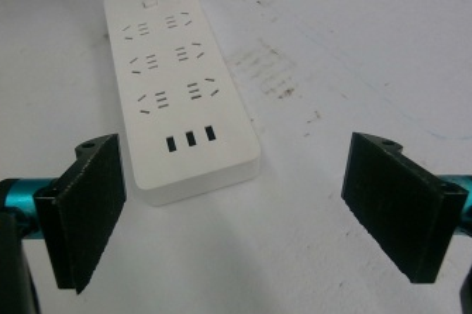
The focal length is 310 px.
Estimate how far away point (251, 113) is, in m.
0.252
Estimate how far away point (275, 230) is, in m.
0.206
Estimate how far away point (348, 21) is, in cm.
29.5
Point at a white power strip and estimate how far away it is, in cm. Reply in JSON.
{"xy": [192, 140], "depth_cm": 20.9}
